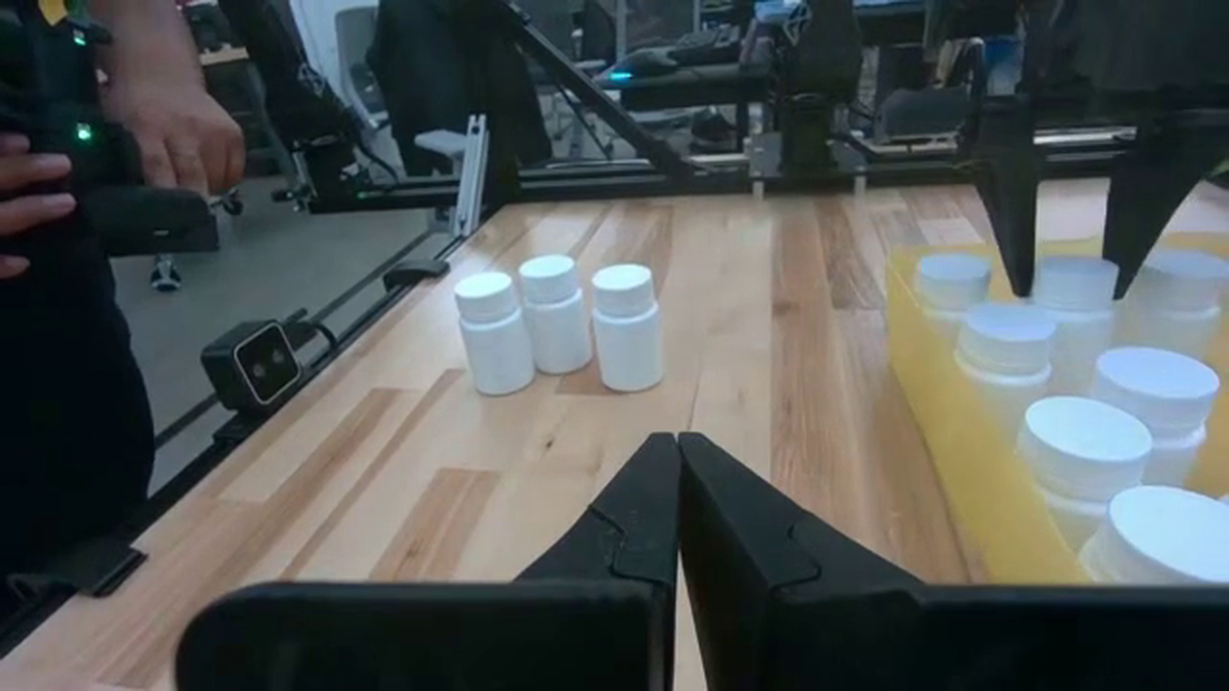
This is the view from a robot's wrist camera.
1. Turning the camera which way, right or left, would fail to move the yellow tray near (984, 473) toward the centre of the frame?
Left
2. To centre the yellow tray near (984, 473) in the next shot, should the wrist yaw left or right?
Right
